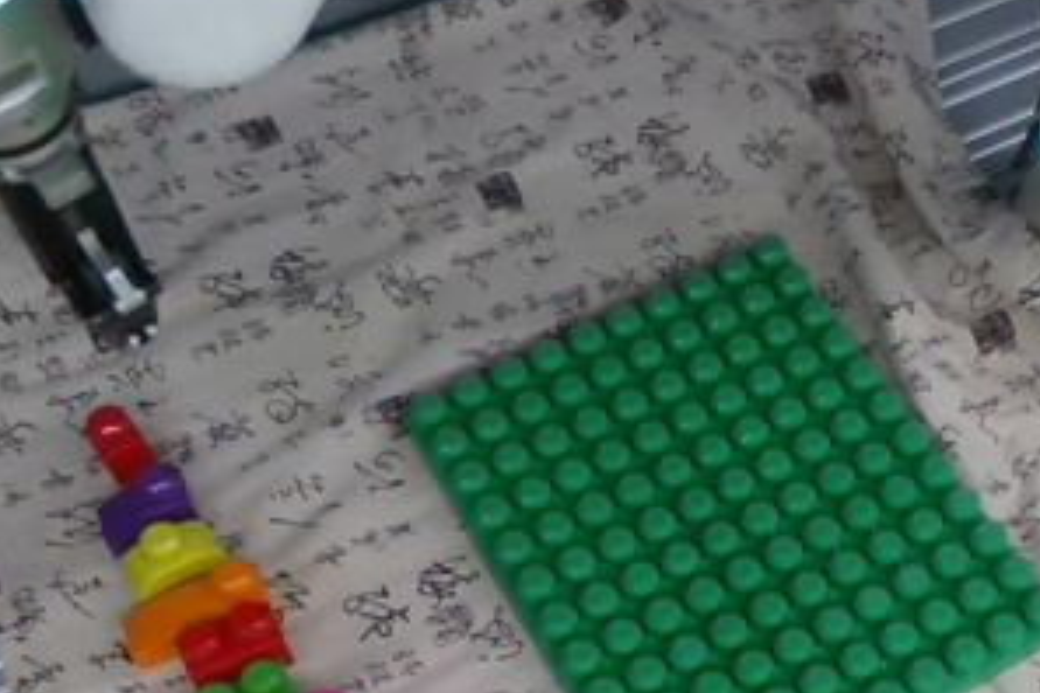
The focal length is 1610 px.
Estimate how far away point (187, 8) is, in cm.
66.9
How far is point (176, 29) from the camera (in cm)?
67.6
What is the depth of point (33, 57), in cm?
79.7
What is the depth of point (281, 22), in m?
0.698
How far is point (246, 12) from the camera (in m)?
0.684
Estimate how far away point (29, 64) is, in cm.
79.8
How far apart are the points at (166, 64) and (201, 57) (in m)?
0.015
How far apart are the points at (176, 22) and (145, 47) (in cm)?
1.9
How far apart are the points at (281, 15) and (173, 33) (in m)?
0.046
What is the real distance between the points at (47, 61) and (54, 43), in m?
0.009
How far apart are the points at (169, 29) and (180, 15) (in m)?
0.008
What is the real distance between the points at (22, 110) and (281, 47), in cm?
18.8
